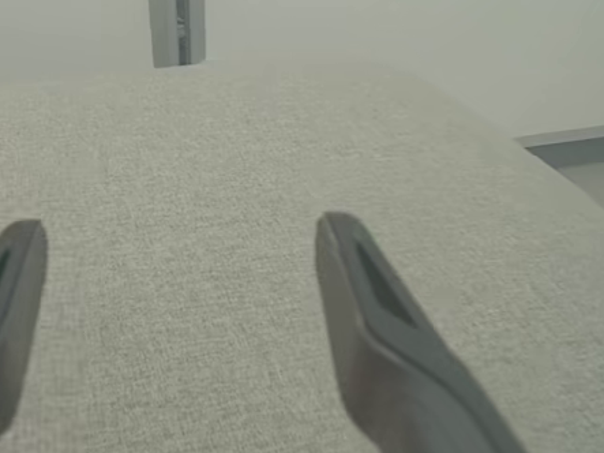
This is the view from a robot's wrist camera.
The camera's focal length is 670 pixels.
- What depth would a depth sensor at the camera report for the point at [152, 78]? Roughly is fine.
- 47 centimetres.
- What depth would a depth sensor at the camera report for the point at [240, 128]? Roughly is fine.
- 40 centimetres.
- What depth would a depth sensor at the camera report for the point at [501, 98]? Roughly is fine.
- 101 centimetres.
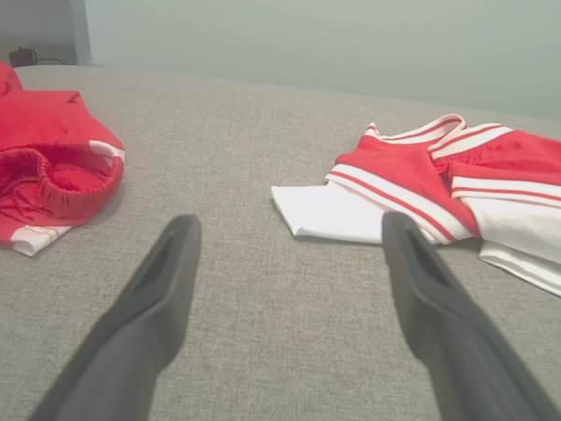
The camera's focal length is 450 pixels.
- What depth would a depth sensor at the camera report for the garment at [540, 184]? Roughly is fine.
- 28 centimetres.
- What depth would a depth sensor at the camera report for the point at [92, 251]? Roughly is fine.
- 26 centimetres.
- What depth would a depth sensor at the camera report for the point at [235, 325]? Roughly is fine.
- 24 centimetres.
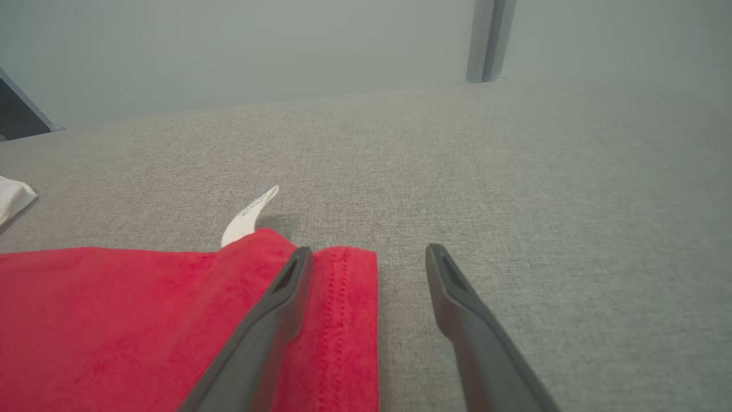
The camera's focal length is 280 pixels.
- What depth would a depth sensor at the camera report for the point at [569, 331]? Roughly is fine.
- 11 centimetres.
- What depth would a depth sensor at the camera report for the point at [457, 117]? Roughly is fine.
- 22 centimetres.
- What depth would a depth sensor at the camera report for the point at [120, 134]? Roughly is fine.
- 28 centimetres.
